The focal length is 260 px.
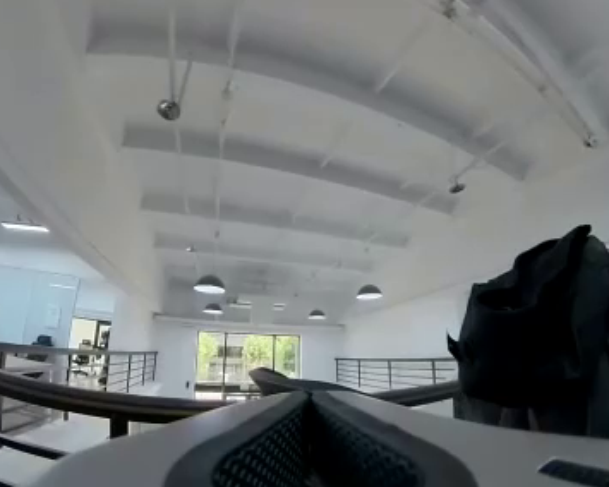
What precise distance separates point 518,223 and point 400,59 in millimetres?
3221

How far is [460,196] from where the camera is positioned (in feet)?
13.350

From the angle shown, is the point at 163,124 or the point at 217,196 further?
the point at 217,196

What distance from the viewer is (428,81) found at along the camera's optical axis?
232.7 centimetres

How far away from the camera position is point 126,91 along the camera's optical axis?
7.817ft

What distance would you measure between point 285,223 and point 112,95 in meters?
3.419

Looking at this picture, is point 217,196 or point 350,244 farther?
point 350,244

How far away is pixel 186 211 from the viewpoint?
433.4cm

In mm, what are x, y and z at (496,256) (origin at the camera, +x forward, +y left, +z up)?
(3759, -3204, -162)

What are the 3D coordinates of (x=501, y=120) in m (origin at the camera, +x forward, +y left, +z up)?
(2.620, -2.403, 1.557)

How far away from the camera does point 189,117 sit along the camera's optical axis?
2.872 metres

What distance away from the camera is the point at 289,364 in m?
7.030

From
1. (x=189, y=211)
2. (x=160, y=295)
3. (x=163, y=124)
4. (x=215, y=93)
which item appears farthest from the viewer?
(x=160, y=295)

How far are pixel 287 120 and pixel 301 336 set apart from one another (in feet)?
18.281

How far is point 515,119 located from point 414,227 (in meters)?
2.940

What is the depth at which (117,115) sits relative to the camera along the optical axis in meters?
2.631

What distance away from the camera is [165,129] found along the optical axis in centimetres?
303.5

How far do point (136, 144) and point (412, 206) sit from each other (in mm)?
4457

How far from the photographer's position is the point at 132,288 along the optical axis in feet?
14.736

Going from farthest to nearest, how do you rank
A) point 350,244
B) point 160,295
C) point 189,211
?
point 160,295 > point 350,244 > point 189,211

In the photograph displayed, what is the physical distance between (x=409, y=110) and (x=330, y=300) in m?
5.835

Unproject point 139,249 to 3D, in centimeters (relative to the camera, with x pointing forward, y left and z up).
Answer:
(459.2, 321.6, -7.2)
